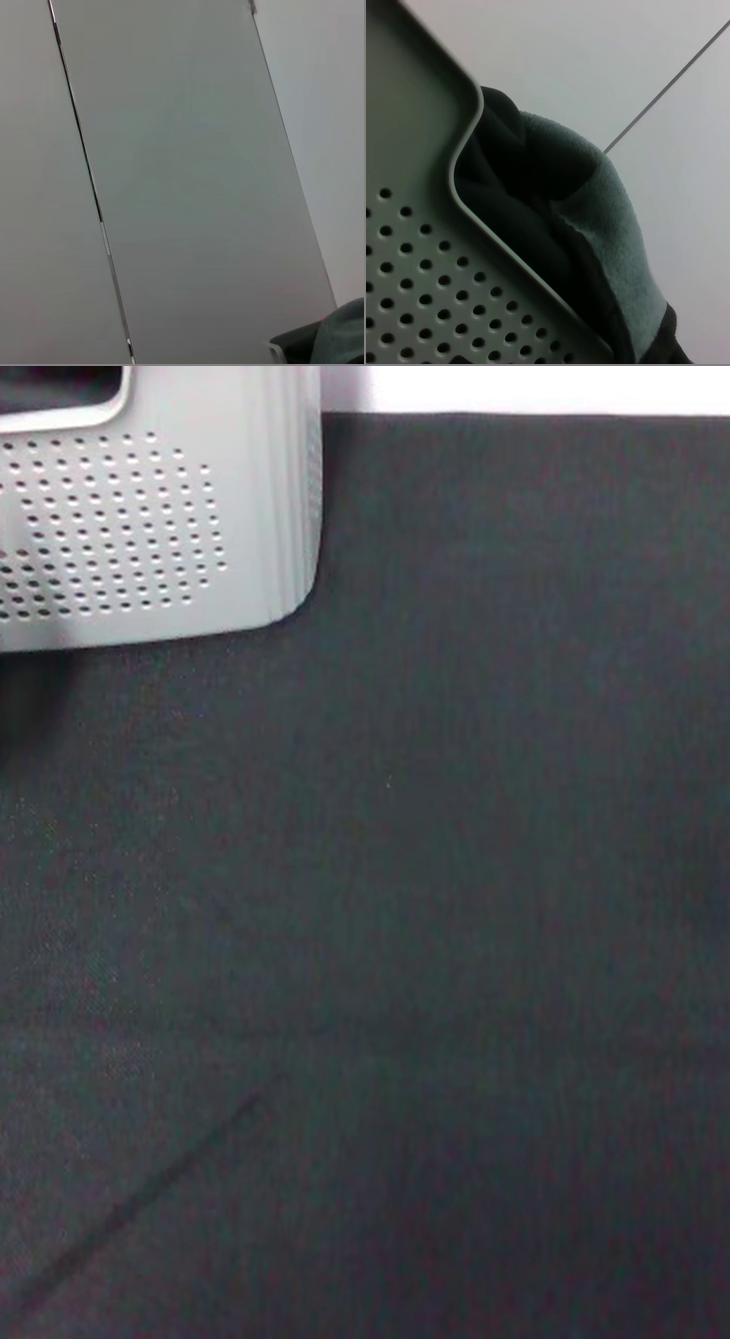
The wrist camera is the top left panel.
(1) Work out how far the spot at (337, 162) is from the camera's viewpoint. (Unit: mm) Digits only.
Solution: 824
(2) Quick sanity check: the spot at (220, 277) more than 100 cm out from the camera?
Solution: No.
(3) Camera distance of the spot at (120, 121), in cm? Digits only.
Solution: 83
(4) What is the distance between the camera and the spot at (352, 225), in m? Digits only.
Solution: 0.81
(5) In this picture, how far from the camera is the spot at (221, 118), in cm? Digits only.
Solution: 89
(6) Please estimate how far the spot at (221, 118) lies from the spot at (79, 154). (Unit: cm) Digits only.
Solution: 28
